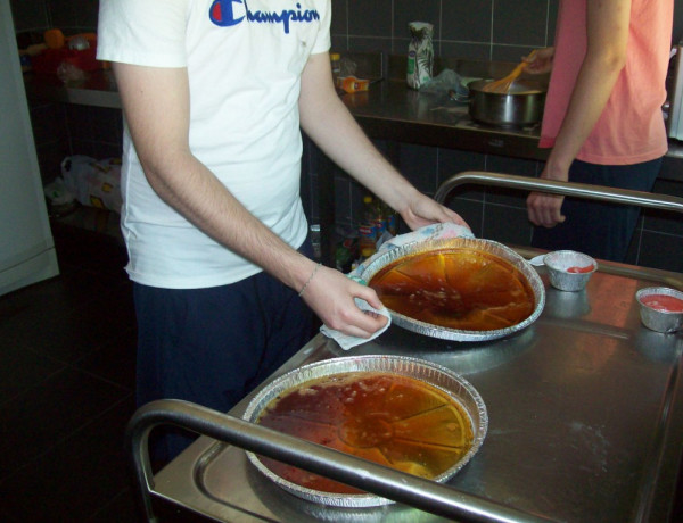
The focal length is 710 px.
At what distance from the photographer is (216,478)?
86 centimetres

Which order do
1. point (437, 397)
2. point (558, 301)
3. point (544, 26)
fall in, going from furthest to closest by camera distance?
point (544, 26) → point (558, 301) → point (437, 397)

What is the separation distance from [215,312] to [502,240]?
184 cm

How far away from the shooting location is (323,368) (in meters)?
1.04

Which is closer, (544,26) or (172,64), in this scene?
(172,64)

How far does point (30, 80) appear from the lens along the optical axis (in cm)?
312

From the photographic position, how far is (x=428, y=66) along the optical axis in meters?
2.75

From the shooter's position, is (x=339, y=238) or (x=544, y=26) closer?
(x=544, y=26)

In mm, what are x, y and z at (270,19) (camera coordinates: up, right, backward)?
(415, -122, -1220)

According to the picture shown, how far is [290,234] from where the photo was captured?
144 cm

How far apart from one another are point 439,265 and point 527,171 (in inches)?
62.0

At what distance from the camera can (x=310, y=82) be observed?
1.43 metres

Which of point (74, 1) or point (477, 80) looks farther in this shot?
point (74, 1)

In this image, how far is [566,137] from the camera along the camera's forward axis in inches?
68.6

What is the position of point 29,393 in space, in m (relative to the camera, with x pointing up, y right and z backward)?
(-0.43, -1.02, -2.32)

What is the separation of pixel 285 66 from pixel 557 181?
1.88 feet

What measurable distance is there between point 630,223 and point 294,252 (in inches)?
43.6

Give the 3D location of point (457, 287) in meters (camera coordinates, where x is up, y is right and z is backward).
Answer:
(-0.04, 0.20, -1.25)

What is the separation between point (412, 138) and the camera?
2396 millimetres

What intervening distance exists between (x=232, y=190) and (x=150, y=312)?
0.28m

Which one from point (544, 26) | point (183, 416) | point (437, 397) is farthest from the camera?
point (544, 26)

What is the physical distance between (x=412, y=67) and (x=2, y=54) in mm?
1569

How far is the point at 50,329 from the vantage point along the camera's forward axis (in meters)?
2.71
